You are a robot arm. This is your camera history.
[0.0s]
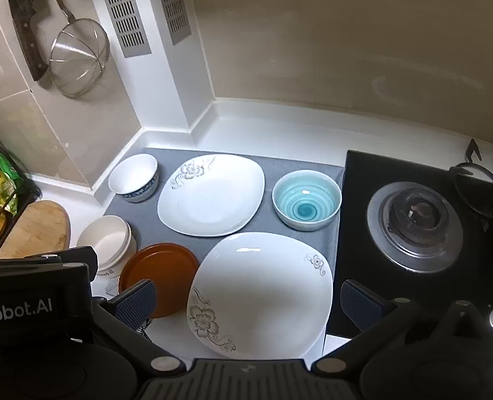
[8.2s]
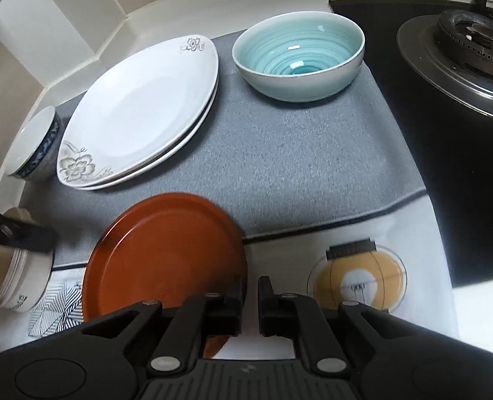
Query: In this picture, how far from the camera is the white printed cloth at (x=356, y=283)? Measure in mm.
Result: Its depth is about 159 millimeters.
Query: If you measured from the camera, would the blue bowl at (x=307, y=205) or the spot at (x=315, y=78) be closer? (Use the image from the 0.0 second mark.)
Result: I'd say the blue bowl at (x=307, y=205).
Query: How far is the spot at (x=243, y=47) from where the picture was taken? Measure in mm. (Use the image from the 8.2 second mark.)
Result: The depth is 249 millimeters.
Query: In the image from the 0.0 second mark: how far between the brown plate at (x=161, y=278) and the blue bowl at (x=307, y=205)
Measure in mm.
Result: Approximately 296 millimeters.
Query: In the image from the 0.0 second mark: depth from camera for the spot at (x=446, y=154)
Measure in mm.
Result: The depth is 564 millimeters.
